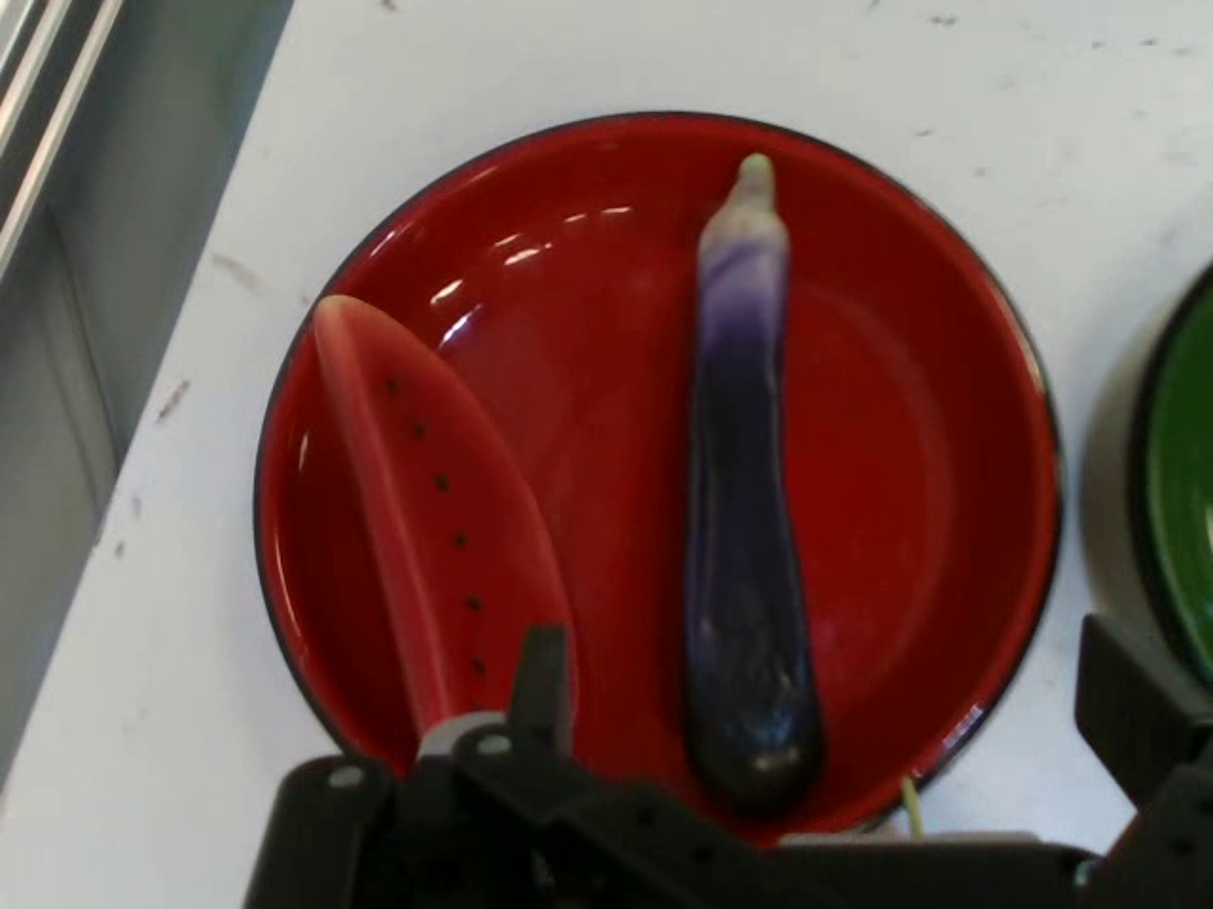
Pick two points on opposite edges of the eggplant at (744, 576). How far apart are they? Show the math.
Physical size ~ 18.4 cm
Edge pixels: (718, 211), (761, 812)
Size in pixels = sqrt((761 - 718)**2 + (812 - 211)**2) = 603 px
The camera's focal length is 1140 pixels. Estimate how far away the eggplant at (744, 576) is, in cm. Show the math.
Distance = focal length * physical size / size in pixels = 1140 * 18.4 / 603 = 34.8 cm
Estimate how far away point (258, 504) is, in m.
0.357
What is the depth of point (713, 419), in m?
0.344
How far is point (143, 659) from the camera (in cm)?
38.3
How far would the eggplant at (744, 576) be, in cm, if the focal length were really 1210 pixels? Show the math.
Distance = focal length * physical size / size in pixels = 1210 * 18.4 / 603 = 36.9 cm
